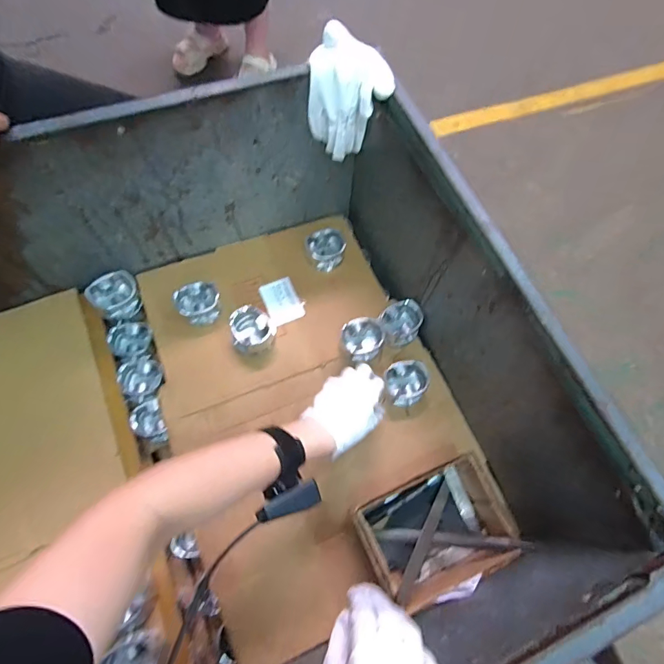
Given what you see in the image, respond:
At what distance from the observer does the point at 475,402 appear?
659mm

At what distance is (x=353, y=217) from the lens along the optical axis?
2.835 feet

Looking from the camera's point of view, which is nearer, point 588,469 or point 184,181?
point 588,469

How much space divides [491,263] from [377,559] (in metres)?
0.41

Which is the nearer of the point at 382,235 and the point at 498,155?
the point at 382,235

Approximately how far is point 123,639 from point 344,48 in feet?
2.81

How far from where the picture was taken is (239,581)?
58.8 cm

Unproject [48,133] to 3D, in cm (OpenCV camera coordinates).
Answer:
(-35.6, -24.8, 53.3)

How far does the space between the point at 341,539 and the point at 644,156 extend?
1.45 m

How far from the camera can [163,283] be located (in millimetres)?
766

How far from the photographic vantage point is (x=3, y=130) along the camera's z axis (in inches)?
20.05

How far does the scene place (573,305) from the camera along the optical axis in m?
1.35

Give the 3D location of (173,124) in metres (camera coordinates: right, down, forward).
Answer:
(-0.219, -0.284, 0.581)

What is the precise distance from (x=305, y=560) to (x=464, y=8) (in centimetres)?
182.0

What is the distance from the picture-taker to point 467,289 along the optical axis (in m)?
0.56

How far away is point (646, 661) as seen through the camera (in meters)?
0.84

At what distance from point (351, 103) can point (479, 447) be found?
585 mm

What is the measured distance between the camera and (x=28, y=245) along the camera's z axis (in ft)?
2.16

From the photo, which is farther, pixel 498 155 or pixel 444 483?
pixel 498 155

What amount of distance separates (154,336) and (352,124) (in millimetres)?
497

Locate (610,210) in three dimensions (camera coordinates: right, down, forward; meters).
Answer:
(0.913, -0.392, 1.308)

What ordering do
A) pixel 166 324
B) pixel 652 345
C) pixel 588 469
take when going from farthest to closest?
pixel 652 345 > pixel 166 324 > pixel 588 469

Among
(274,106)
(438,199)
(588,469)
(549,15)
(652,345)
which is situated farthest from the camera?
(549,15)
